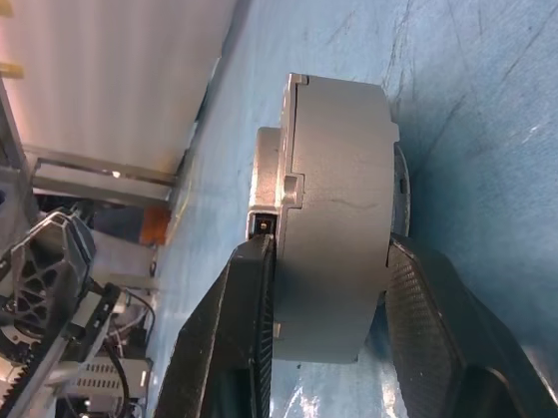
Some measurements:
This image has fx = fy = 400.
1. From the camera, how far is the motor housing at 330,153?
I'd estimate 9.4 cm.
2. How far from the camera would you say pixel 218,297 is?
Pixel 218,297 sits about 7.4 cm away.
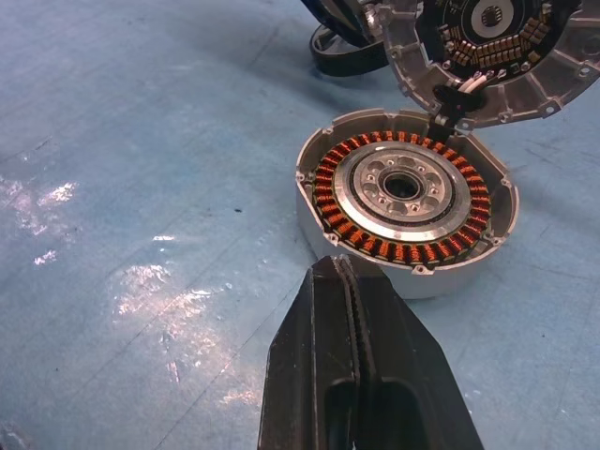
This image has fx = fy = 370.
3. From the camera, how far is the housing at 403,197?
I'd estimate 17.2 cm.
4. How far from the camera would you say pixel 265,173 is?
Pixel 265,173 sits about 20.4 cm away.
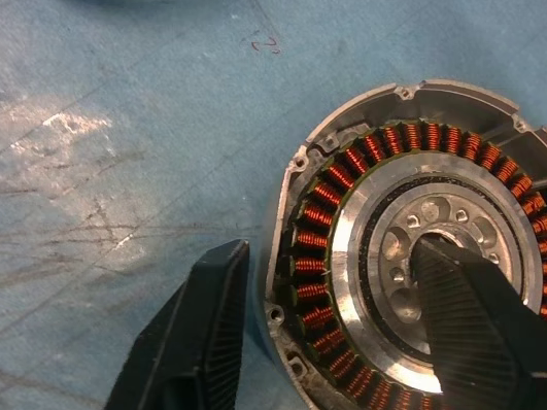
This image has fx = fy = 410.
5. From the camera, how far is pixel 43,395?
I'd estimate 10.4 cm.
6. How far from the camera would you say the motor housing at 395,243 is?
The motor housing at 395,243 sits about 10.7 cm away.
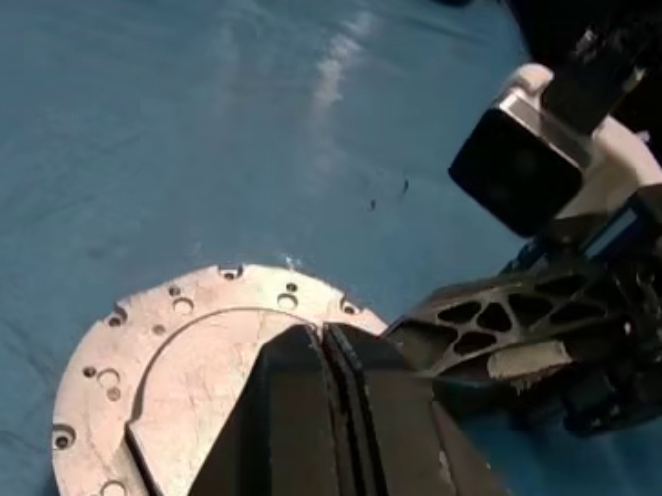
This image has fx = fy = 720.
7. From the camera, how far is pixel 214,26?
I'd estimate 49.6 cm.
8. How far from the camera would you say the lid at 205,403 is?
The lid at 205,403 sits about 16.6 cm away.
